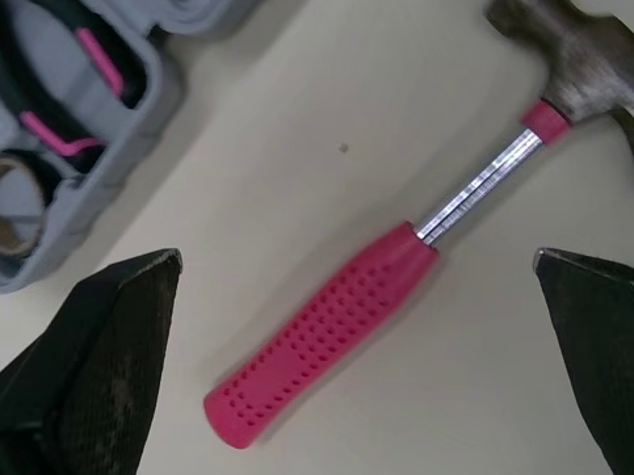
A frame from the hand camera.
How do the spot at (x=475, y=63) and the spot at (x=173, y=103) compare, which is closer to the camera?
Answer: the spot at (x=475, y=63)
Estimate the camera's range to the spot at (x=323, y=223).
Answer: around 17.8 cm
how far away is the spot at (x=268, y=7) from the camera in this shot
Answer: around 17.3 cm
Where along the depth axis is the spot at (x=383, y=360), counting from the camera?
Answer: around 17.7 cm
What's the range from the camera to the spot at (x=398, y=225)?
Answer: around 16.1 cm
